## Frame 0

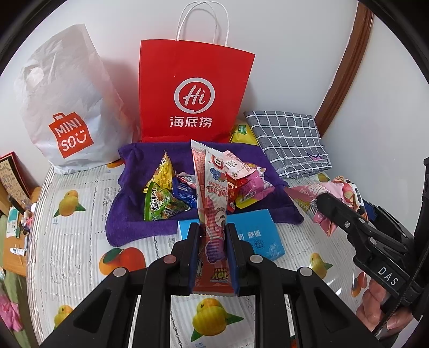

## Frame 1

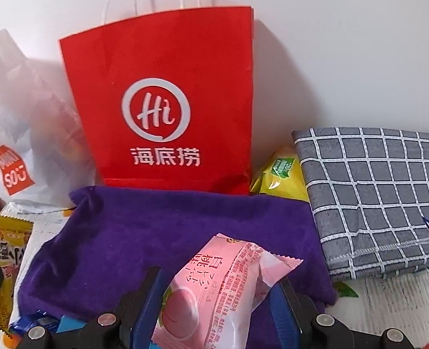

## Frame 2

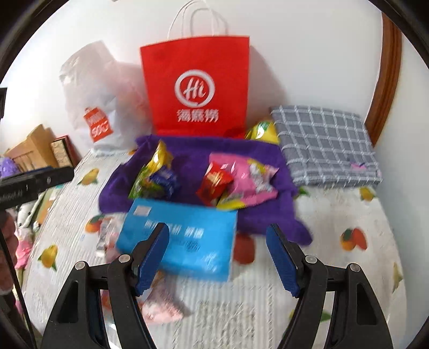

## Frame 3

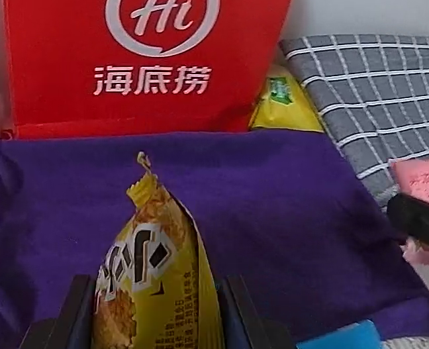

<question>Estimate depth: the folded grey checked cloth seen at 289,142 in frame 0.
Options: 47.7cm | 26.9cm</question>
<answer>47.7cm</answer>
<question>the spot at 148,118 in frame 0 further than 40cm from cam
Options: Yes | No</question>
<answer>No</answer>
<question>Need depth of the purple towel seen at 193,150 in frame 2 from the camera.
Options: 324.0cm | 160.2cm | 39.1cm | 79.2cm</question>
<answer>39.1cm</answer>
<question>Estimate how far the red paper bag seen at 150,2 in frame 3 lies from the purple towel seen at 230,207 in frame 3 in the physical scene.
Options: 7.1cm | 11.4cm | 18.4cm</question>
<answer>18.4cm</answer>
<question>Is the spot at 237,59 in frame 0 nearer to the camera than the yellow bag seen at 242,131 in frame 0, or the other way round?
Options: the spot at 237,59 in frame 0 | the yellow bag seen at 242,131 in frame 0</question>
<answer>the spot at 237,59 in frame 0</answer>
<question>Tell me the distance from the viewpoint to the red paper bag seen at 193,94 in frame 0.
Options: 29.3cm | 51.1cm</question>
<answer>29.3cm</answer>
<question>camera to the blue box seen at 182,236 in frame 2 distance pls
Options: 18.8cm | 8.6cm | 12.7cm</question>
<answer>18.8cm</answer>
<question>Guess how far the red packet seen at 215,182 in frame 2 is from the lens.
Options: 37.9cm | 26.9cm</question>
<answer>26.9cm</answer>
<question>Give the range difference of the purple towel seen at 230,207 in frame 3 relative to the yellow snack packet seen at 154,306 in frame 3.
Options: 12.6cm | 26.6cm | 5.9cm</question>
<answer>26.6cm</answer>
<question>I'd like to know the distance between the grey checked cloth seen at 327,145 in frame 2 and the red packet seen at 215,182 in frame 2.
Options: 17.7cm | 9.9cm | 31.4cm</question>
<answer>31.4cm</answer>
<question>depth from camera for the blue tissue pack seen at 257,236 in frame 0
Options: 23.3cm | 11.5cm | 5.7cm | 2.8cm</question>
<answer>23.3cm</answer>
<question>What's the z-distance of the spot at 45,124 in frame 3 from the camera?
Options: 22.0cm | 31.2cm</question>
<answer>31.2cm</answer>
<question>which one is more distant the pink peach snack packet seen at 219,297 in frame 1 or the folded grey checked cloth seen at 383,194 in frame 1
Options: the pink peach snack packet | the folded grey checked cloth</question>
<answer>the folded grey checked cloth</answer>
